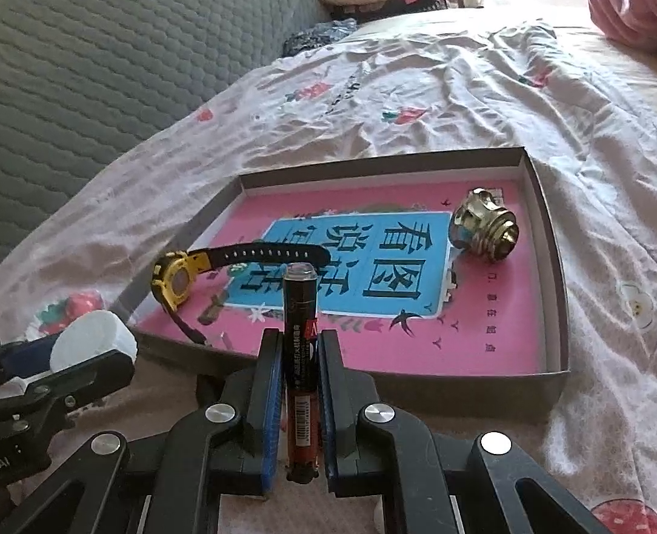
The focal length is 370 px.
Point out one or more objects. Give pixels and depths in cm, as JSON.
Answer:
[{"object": "red-and-black cylindrical battery", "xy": [300, 343], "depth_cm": 10.7}, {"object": "brass threaded fitting", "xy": [484, 233], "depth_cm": 21.6}]

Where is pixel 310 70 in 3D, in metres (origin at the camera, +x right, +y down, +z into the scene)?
(-0.039, -0.465, 0.803)

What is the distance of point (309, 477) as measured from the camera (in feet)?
0.365

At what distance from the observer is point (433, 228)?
0.918 feet

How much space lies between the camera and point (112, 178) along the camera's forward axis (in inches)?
24.12

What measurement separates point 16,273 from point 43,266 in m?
0.083

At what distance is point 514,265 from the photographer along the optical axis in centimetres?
22.4

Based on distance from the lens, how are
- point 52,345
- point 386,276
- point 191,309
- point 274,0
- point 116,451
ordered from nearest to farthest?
point 116,451 < point 52,345 < point 386,276 < point 191,309 < point 274,0

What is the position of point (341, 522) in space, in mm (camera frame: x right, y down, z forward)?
(8, 120, 146)

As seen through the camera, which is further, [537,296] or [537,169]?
[537,169]

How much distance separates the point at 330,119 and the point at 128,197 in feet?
1.084

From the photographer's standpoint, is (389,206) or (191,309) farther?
(389,206)

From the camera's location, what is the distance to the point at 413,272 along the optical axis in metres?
0.249

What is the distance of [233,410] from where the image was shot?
78 millimetres

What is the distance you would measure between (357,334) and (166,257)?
15.9cm

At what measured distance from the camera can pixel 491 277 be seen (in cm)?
22.4

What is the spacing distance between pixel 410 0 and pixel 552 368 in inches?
74.82

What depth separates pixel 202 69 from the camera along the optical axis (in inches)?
37.59
